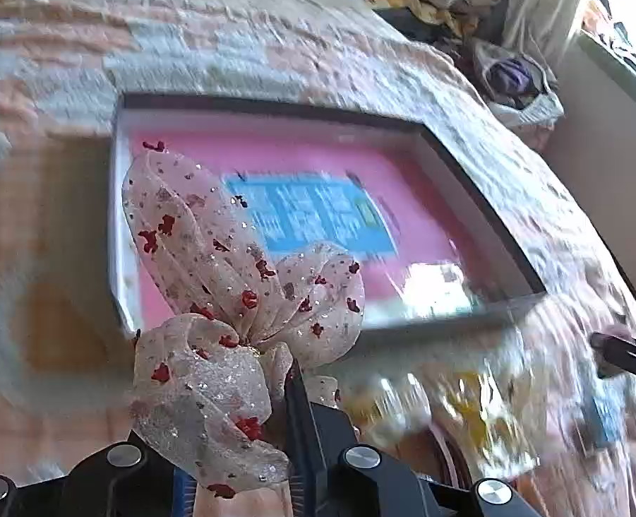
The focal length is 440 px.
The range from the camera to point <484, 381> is 10.5 inches.
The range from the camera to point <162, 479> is 2.7 inches.
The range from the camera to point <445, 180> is 16.2 inches.
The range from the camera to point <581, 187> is 62.4 inches.
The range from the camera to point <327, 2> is 32.9 inches.
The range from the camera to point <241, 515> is 6.8 inches.
